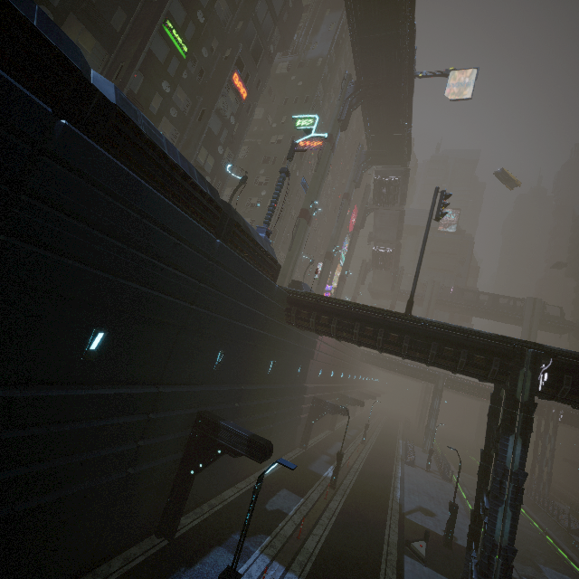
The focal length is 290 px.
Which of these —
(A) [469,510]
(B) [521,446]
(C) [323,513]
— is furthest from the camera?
(A) [469,510]

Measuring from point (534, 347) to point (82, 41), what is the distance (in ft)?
91.7

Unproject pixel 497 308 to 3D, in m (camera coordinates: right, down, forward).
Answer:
(39.71, 3.55, 55.38)

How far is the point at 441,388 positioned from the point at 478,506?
3291cm

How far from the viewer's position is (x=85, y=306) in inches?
303

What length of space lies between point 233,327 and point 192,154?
1515 centimetres

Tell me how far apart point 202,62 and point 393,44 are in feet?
59.0

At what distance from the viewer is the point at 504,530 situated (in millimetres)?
12266

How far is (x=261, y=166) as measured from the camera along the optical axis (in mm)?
36031

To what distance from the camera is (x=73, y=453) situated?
26.6 feet

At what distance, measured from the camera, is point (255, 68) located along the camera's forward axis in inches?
1028

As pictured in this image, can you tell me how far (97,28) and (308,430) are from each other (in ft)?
108

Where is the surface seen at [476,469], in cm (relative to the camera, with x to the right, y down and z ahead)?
(3104, 2998, 4809)

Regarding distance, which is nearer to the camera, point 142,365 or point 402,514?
point 142,365

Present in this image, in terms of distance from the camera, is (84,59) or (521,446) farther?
(521,446)

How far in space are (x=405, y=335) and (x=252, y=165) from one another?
95.3 ft

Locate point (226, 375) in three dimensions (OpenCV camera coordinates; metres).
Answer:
(-3.14, 4.31, 14.44)

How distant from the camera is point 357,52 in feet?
94.6

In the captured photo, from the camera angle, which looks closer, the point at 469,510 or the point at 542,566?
the point at 542,566

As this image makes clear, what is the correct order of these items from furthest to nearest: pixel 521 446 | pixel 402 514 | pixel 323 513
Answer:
pixel 402 514
pixel 323 513
pixel 521 446

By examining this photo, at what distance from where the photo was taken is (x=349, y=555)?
14.3 m

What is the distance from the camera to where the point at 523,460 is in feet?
41.7

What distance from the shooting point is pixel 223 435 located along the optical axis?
468 inches
